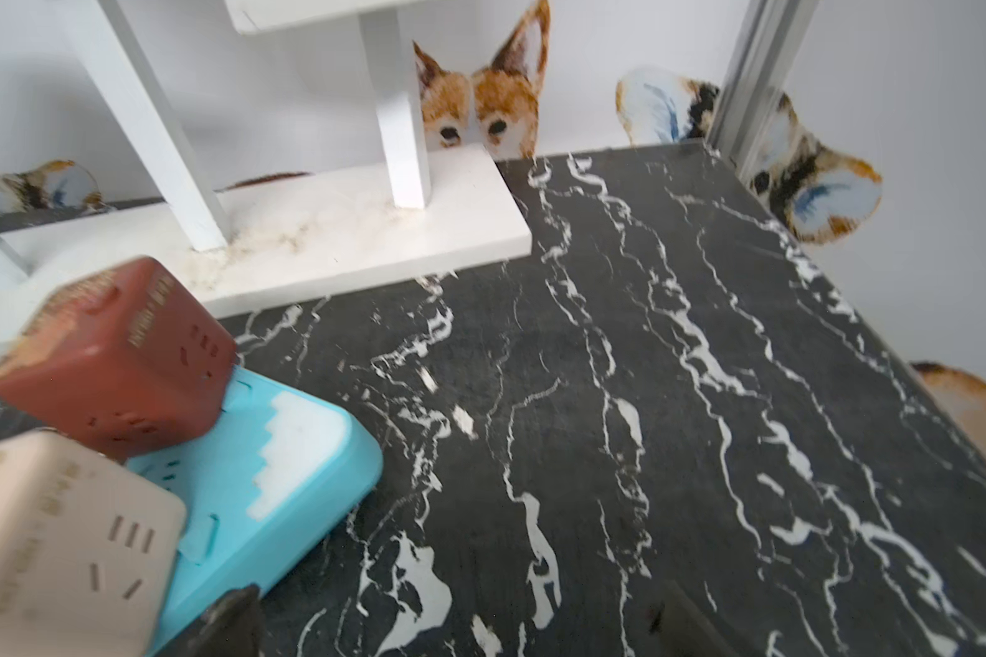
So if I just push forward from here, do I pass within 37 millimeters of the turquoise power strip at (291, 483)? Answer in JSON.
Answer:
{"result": false}
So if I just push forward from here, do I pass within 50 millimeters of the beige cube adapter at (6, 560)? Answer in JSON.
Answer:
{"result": false}
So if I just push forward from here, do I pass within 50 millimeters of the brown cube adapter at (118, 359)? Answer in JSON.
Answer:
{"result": false}
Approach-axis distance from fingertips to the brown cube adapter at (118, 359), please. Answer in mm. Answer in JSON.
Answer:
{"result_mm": 75}
